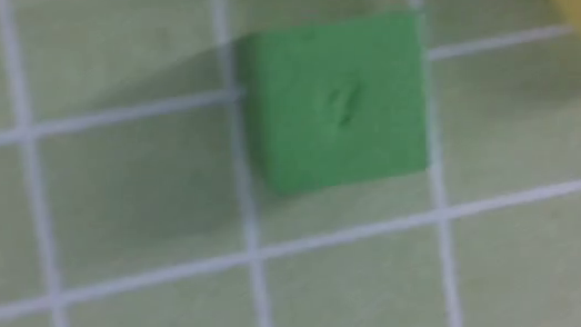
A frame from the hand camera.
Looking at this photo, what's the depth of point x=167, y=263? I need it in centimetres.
24.4

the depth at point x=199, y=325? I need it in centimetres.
24.7

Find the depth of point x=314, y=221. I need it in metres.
0.248

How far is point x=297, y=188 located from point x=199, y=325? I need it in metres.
0.052

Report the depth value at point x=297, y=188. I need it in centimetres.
21.6

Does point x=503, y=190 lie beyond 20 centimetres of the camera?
yes

